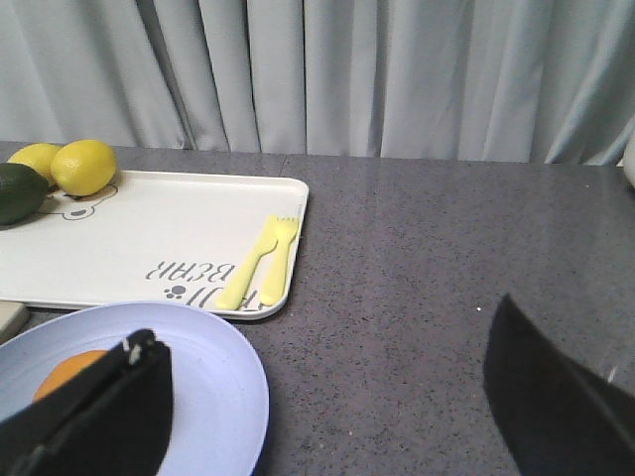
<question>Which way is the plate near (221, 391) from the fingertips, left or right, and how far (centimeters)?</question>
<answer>For the plate near (221, 391): 7.3cm to the left.</answer>
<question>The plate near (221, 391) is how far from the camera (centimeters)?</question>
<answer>Depth: 36.4cm.</answer>
